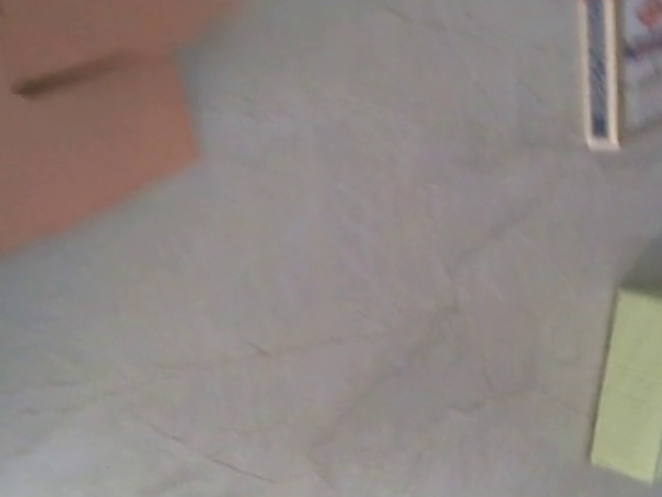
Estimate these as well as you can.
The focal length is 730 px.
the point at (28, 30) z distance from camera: 187 millimetres.
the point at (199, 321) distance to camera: 238 millimetres.
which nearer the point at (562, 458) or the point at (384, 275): The point at (384, 275).
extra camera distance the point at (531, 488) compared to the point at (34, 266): 168 millimetres.
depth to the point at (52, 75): 192 millimetres.
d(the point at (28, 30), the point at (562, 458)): 332 millimetres.
